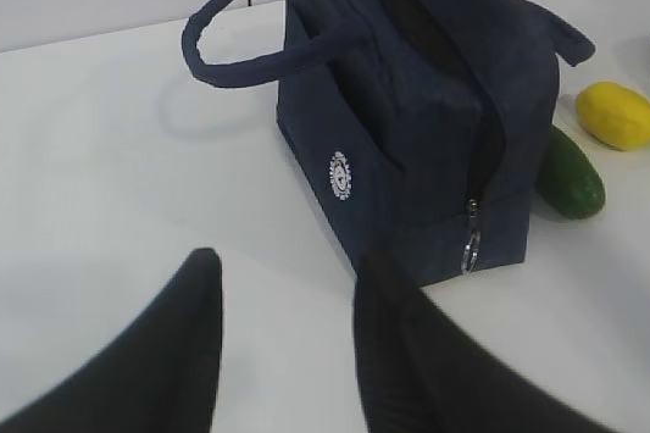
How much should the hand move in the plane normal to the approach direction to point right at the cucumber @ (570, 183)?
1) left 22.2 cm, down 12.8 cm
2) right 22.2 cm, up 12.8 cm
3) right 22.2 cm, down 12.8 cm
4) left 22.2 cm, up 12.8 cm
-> 3
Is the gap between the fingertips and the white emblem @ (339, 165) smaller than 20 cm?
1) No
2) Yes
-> 1
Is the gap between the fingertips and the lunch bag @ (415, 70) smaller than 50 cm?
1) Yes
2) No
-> 1
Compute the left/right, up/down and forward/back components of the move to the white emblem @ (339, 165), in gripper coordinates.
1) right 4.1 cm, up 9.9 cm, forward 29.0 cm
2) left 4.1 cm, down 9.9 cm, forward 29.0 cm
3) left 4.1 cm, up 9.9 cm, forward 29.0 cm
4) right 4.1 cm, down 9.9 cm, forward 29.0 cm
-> 4
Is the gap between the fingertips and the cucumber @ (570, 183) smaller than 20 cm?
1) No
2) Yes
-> 1
